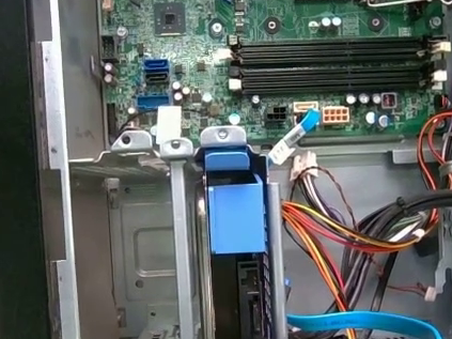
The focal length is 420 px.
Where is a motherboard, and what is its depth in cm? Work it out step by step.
Pixel: (252, 34)
Edges: (102, 43), (438, 43)
Apparent span = 438 - 102 = 336 px
Real span ≈ 23.1 cm
Distance from the camera = focal length · real span / apparent span = 420 · 23.1 / 336 = 28.9 cm
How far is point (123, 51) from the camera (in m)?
0.292
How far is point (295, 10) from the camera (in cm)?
29.8
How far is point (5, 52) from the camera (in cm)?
13.9
